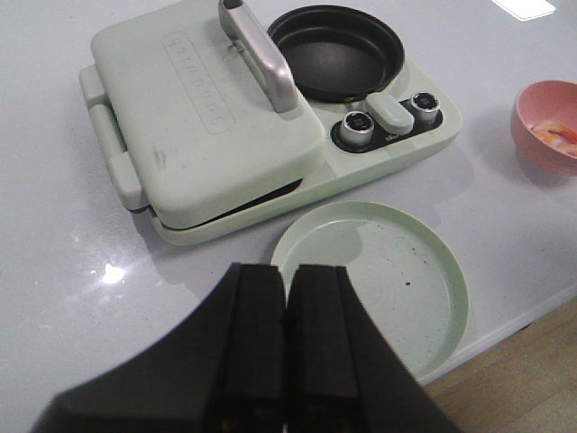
**Question:** Looking at this photo, what's the depth of the green plate @ (433,299) in centimeters? Digits only.
**Answer:** 42.4

**Question:** How far from the camera would you say pixel (499,88) is in centimeters? Digits only.
**Answer:** 62.1

**Question:** In this image, is pixel (562,179) over 100 cm away from the camera?
**Answer:** no

**Question:** What distance is pixel (348,376) from the camera at in centimeters? Digits only.
**Answer:** 7.6

**Question:** What's the z-distance of pixel (4,397) from the camera in centimeters? Digits only.
**Answer:** 35.5

**Question:** Identify whichever of pixel (233,175) and pixel (224,400) lies farther from the camera.
**Answer:** pixel (233,175)

**Question:** Where along the depth axis is pixel (444,136), counting from the camera in centimeters? Digits only.
**Answer:** 47.8

